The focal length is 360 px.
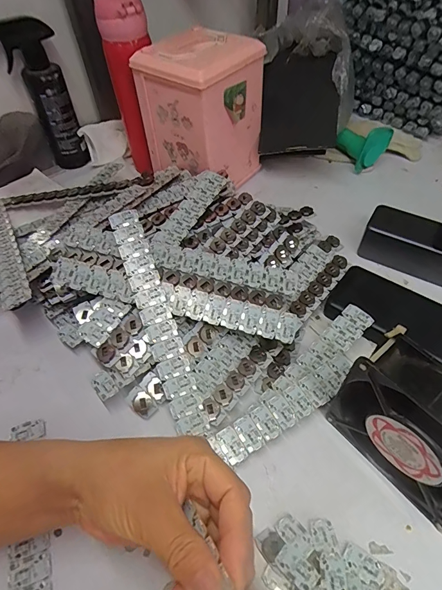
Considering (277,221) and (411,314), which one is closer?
(411,314)

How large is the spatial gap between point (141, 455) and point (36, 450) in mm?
84

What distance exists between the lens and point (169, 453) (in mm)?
230

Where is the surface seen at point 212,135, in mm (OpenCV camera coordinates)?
(-11, -202, 460)

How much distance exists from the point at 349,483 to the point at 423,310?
0.20 m

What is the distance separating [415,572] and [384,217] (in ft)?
1.15

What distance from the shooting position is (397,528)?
290 millimetres

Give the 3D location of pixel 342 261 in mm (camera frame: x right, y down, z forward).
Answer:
(147, -40, 442)

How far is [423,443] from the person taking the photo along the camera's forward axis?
0.25 meters

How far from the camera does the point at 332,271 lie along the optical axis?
433 mm

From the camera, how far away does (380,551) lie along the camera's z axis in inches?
11.02

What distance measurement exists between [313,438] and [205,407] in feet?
0.33

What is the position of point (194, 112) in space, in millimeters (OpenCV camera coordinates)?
(-32, -217, 433)

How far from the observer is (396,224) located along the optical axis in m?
0.43

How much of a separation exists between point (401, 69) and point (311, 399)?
58.5cm

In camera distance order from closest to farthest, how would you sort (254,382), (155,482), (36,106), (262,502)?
(155,482) → (262,502) → (254,382) → (36,106)

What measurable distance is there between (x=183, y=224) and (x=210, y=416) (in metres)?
0.21

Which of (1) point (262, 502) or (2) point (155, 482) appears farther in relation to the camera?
(1) point (262, 502)

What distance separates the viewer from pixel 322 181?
22.89 inches

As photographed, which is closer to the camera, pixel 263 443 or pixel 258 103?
pixel 263 443

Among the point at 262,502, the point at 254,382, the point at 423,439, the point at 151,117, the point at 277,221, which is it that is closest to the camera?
the point at 423,439

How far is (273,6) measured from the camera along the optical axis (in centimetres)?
67.5

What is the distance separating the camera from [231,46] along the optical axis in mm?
453
